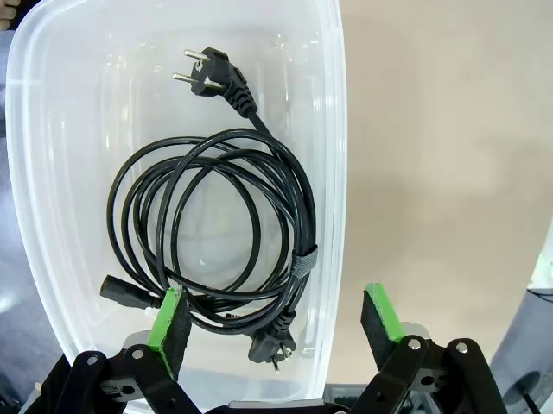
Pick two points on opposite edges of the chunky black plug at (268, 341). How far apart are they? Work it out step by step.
Actual size ≈ 3.3 cm
Edge pixels: (252, 341), (294, 341)
Size in the image = 294 - 252 = 42 px
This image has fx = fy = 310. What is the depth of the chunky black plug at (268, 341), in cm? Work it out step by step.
Distance from the camera = focal length * actual size / size in the image = 310 * 3.3 / 42 = 24.4 cm
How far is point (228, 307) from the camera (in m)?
0.270
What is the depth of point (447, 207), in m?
0.273
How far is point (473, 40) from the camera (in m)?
0.223
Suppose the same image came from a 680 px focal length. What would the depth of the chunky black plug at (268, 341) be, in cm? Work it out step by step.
Distance from the camera = focal length * actual size / size in the image = 680 * 3.3 / 42 = 53.4 cm
